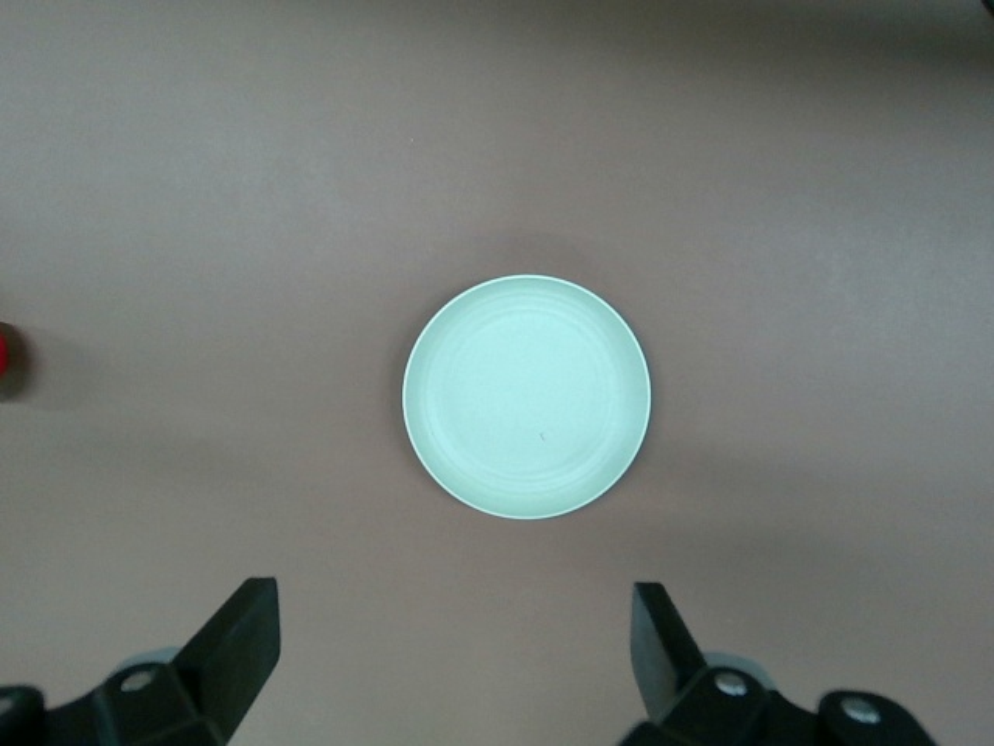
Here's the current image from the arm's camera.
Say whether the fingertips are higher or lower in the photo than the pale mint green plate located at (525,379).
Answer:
lower
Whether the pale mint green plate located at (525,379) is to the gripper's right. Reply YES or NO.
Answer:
YES
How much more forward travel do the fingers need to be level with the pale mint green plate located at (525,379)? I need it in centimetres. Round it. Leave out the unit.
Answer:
40
